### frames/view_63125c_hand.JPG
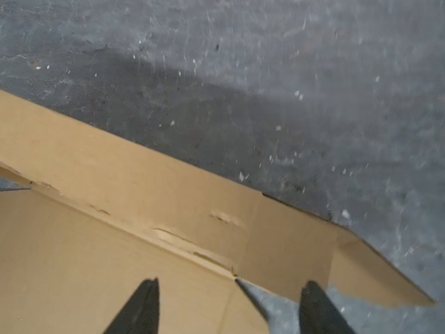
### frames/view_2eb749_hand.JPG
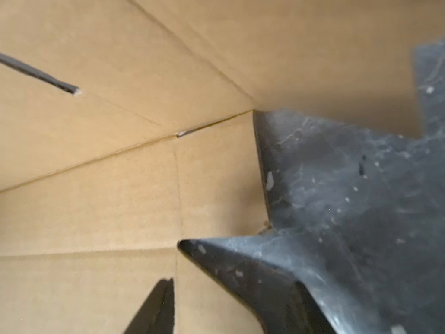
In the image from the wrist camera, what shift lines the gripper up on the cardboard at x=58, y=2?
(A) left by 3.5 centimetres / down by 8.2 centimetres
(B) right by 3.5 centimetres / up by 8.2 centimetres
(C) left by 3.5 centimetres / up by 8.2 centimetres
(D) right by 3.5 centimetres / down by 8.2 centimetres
(C) left by 3.5 centimetres / up by 8.2 centimetres
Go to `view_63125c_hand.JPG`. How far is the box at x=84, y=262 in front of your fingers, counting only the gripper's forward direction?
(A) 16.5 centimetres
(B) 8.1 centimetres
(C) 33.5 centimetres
(A) 16.5 centimetres
